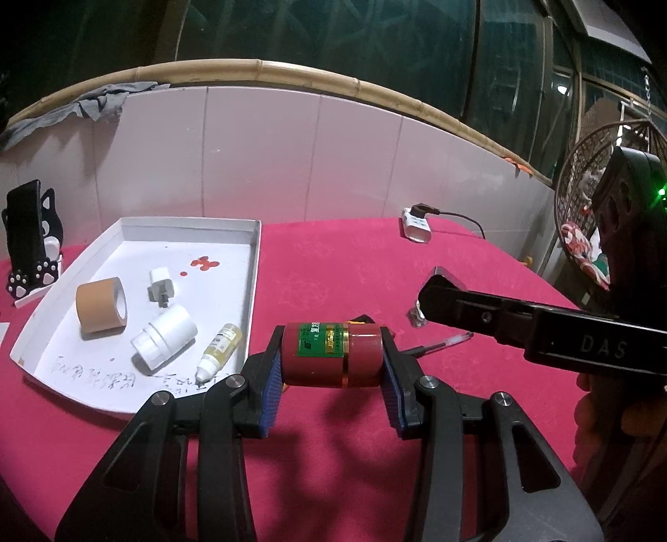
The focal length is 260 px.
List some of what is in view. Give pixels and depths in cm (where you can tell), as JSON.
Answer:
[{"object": "white bottle", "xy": [165, 338], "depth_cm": 17.5}, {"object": "dark red bottle", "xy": [332, 355], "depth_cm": 9.6}, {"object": "small white plug", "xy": [161, 288], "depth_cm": 23.7}, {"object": "brown tape roll", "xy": [102, 307]}, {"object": "dropper bottle", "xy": [219, 348], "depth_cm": 19.4}, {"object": "white tray", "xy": [254, 267]}]

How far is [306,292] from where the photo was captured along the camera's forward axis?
311mm

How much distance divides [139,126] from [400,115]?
49.6 centimetres

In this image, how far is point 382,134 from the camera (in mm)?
468

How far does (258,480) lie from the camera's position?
126 millimetres

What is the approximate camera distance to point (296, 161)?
42.4 cm

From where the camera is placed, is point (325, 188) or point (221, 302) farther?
point (325, 188)

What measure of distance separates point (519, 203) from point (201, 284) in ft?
4.174

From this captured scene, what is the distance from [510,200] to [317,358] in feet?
3.748

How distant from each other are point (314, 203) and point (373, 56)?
0.515 m

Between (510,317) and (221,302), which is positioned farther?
(221,302)

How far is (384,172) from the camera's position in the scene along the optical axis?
52.1 centimetres

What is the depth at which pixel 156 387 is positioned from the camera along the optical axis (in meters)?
0.163

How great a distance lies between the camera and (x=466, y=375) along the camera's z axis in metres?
0.227

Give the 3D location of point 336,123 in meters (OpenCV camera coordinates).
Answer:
(0.013, -0.274, 0.415)

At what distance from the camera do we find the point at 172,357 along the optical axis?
0.629 feet

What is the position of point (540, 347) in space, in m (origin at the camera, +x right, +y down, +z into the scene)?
(0.068, 0.024, 0.059)

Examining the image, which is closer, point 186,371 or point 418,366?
point 418,366
